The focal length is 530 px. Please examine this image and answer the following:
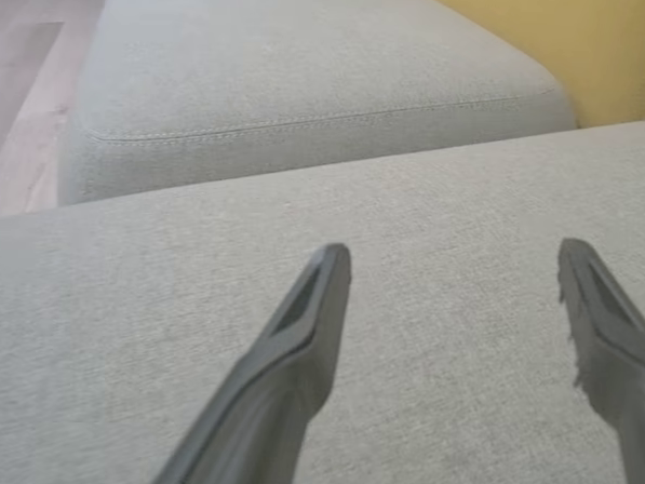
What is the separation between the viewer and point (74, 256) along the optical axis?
0.990ft

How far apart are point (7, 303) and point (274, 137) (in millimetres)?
295

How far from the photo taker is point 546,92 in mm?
587

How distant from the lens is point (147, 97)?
539 mm

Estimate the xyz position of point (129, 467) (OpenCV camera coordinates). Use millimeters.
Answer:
(-60, 72, 189)

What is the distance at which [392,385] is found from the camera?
199mm

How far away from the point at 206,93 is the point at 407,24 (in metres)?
0.301

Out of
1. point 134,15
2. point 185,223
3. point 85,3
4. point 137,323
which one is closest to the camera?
point 137,323

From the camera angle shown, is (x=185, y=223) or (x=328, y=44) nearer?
(x=185, y=223)

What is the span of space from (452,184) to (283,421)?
0.270 metres

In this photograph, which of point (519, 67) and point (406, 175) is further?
point (519, 67)

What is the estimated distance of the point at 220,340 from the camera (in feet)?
0.755

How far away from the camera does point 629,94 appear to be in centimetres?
57.0

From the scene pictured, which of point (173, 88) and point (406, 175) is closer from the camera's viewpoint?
point (406, 175)

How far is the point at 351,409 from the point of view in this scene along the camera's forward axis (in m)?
0.194

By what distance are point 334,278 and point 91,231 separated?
257mm

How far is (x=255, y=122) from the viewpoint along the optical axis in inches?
20.53

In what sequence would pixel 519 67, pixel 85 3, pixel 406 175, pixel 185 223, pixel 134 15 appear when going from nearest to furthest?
pixel 185 223, pixel 406 175, pixel 519 67, pixel 134 15, pixel 85 3

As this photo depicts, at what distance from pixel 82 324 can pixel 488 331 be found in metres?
0.171

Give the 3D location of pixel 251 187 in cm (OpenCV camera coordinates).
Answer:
(-4.3, -3.5, 35.5)

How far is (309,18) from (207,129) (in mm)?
259

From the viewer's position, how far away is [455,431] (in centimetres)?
18.1

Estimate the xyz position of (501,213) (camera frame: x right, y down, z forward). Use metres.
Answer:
(0.101, -0.016, 0.286)
